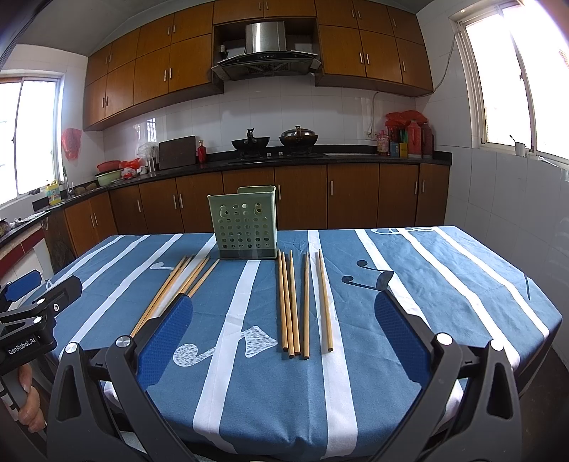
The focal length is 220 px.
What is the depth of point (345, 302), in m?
0.309
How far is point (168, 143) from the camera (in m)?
1.830
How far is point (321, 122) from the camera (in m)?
1.857
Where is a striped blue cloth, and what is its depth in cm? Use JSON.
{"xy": [230, 390], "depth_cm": 18.0}
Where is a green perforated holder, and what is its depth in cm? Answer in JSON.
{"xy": [244, 219], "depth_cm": 41.9}
